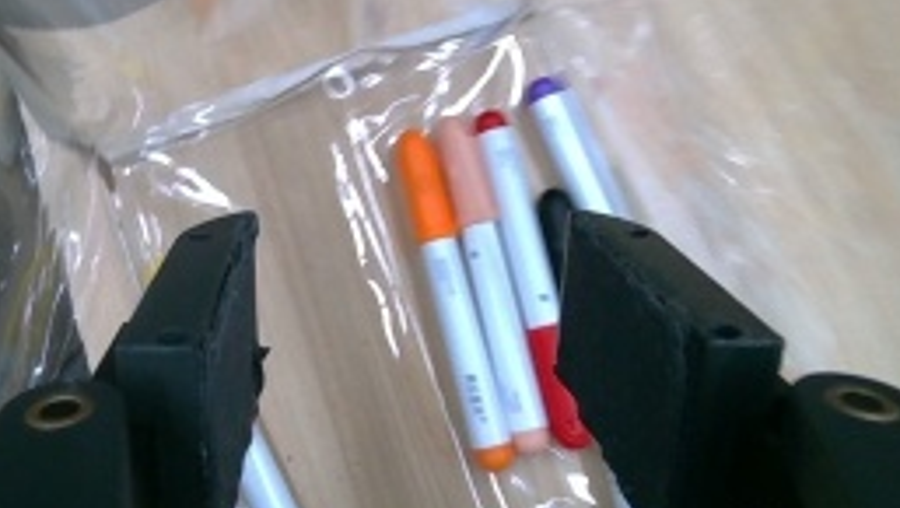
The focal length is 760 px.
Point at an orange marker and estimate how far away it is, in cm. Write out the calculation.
Location: (421, 176)
Edge pixels: (410, 130), (498, 466)
Span in the image = √((498 − 410)² + (466 − 130)²) = 347 px
Physical span ≈ 13.3 cm
Depth = focal length × physical span / span in the image = 760 × 13.3 / 347 = 29.1 cm
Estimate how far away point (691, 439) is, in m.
0.075
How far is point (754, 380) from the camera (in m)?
0.073
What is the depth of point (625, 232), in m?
0.101
